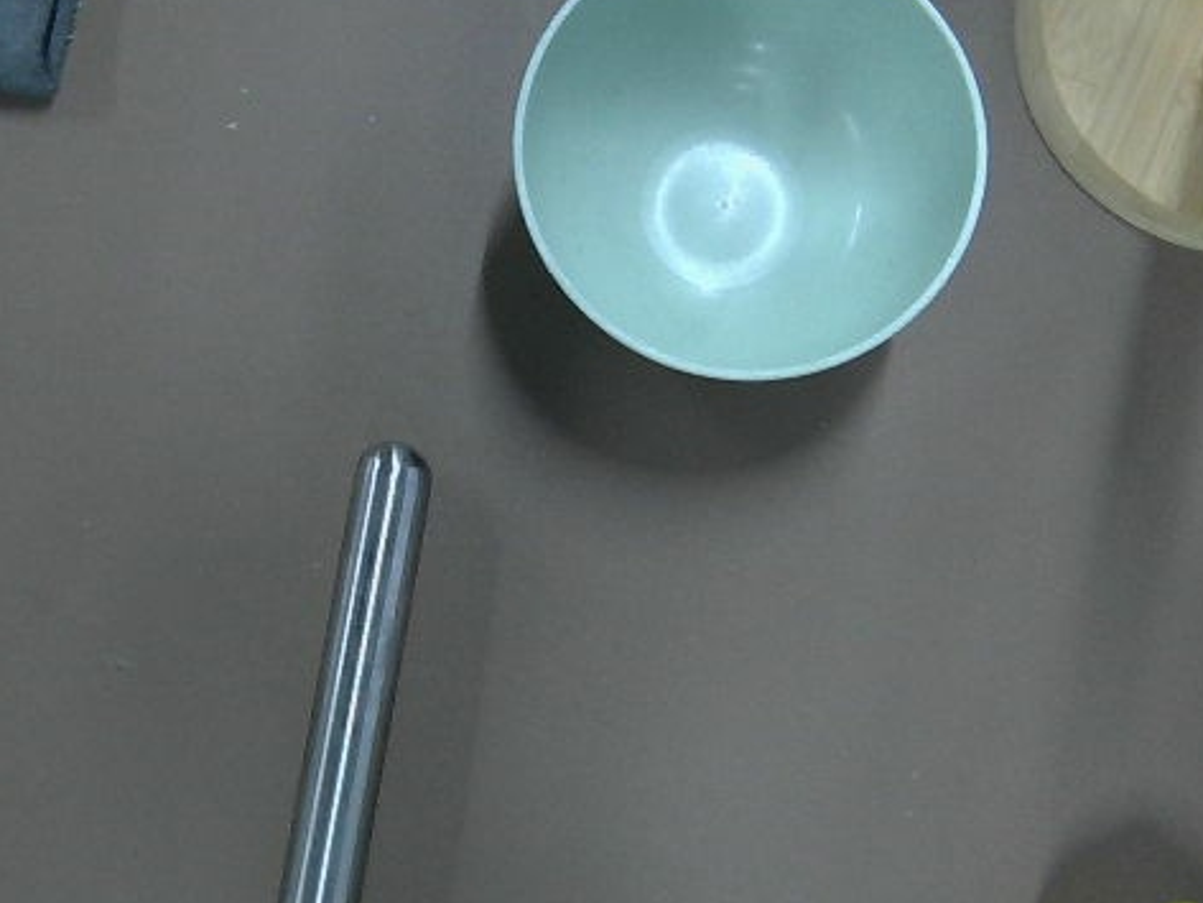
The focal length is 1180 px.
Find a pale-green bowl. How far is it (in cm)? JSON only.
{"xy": [753, 128], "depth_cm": 37.7}
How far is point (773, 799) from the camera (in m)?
0.371
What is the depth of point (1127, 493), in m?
0.379
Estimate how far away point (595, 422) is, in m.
0.382
